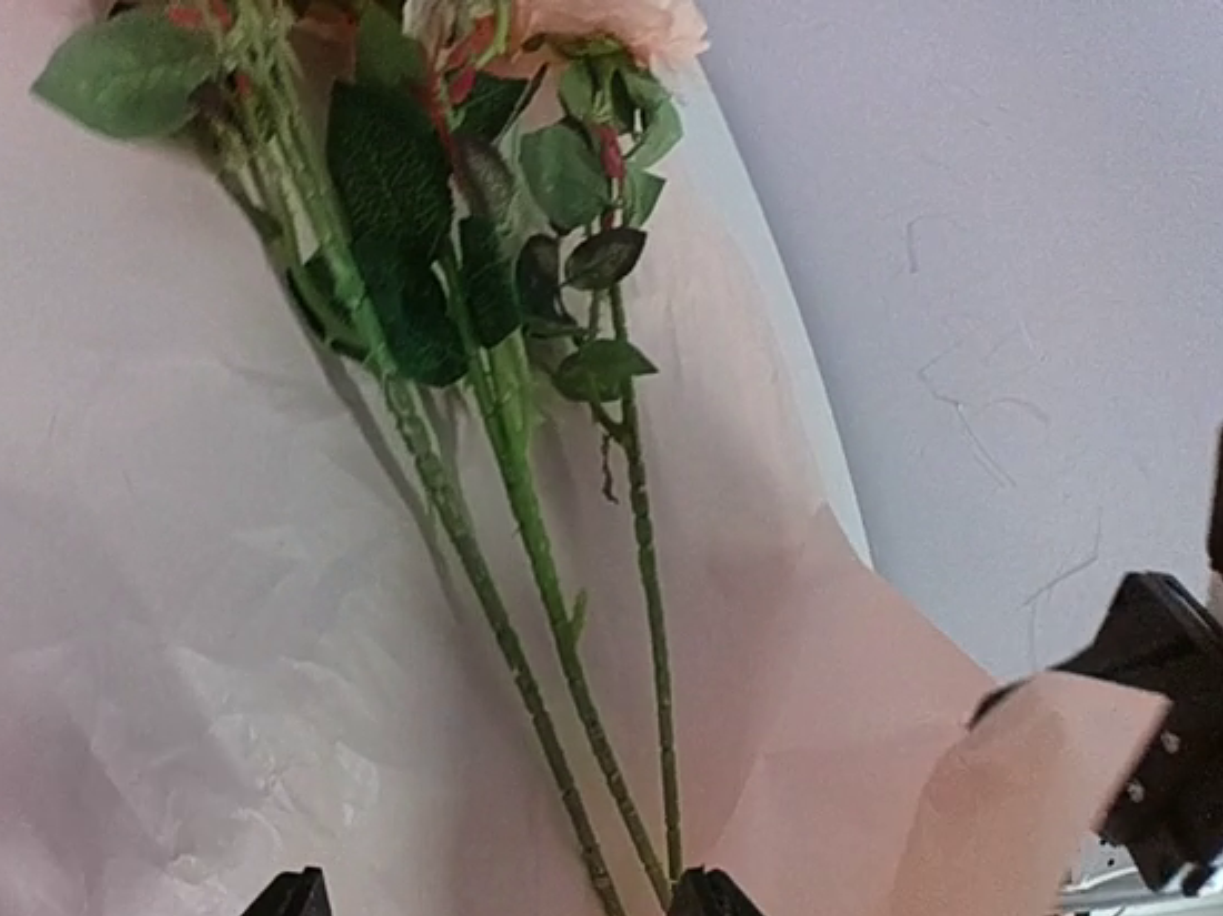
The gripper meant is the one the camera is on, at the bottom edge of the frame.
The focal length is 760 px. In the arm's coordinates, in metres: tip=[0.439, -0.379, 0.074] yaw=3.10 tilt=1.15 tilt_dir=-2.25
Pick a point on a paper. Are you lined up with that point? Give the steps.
Paper: at (85, 668)
Where the gripper would land, going straight down: (250, 863)
Gap right in the picture ≈ -0.037 m
Gap up in the picture ≈ 0.032 m
Picture right, in the arm's axes = (cos(yaw), sin(yaw)) = (cos(3.10), sin(3.10)) = (-0.999, 0.042)
Picture up, in the arm's axes = (-sin(yaw), cos(yaw)) = (-0.042, -0.999)
Move = gap right × picture right + gap up × picture up = -0.037 × (-0.999, 0.042) + 0.032 × (-0.042, -0.999) = (0.036, -0.034) m
New position = tip + move = (0.439, -0.379) + (0.036, -0.034) = (0.475, -0.413) m
Distance to move = √(0.036² + (-0.034)²) = 0.050 m
Lined up (within 0.02 m)? 0.050 ≥ 0.02, so no
